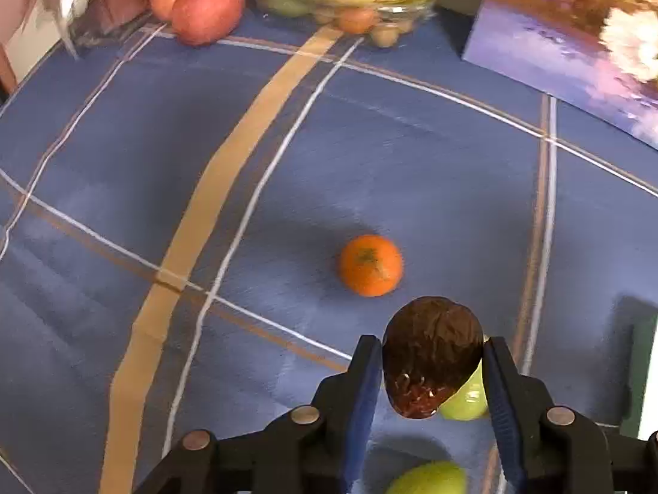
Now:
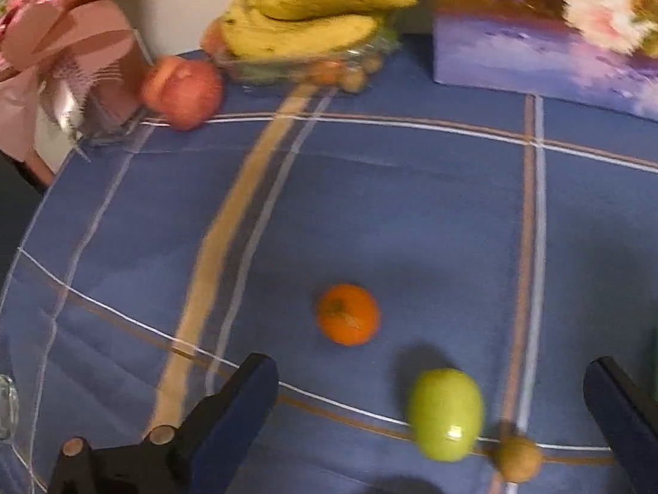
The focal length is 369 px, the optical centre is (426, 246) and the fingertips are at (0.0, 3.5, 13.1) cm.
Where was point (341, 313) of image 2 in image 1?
[369, 262]
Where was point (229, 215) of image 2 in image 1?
[239, 142]
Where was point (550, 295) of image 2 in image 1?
[552, 279]
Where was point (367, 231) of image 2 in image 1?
[387, 185]
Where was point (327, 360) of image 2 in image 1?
[341, 308]
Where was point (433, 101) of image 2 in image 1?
[458, 76]
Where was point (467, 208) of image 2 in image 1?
[488, 184]
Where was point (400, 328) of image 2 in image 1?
[415, 284]
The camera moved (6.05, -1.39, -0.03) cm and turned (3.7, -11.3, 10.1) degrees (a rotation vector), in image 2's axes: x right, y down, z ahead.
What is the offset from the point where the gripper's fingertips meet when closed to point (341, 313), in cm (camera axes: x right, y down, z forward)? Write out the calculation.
In image 1: (369, 262)
Lens distortion: small
Corrected for the turn = (369, 262) rotated by (-3.7, 11.3, -10.1) degrees = (448, 289)
Shift in x = 448 − 341 = 107 px
Pixels from centre = 448 − 426 = 22 px
Depth = (focal length × move right − pixels from centre × move ahead) / shift = (369 × 6.05 − 22 × (-0.03)) / 107 = (2232.45 − (-0.66)) / 107 = 2233.11 / 107 = 20.9 cm
Right of the camera = (x − centre x) × depth / focal length = (341 − 426) × 20.9 / 369 = -4.8 cm
Down from the camera = (y − centre y) × depth / focal length = (313 − 246) × 20.9 / 369 = 3.8 cm
From the fingertips = (right, down, depth) − fingertips = (-4.8, 3.8, 20.9) − (0.0, 3.5, 13.1) = (-4.8, 0.3, 7.8) cm
Between the fingers? no
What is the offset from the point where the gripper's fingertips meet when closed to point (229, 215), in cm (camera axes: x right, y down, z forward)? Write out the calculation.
In image 1: (239, 142)
Lens distortion: large, but it mostly cancels out here
Corrected for the turn = (239, 142) rotated by (-3.7, 11.3, -10.1) degrees = (313, 199)
Shift in x = 313 − 229 = 84 px
Pixels from centre = 313 − 426 = -113 px
Depth = (focal length × move right − pixels from centre × move ahead) / shift = (369 × 6.05 − (-113) × (-0.03)) / 84 = (2232.45 − 3.39) / 84 = 2229.06 / 84 = 26.5 cm
Right of the camera ≈ -15.8 cm
Down from the camera ≈ -2.5 cm
From the fingertips = (right, down, depth) − fingertips = (-15.8, -2.5, 26.5) − (0.0, 3.5, 13.1) = (-15.8, -6.0, 13.4) cm
Between the fingers? no
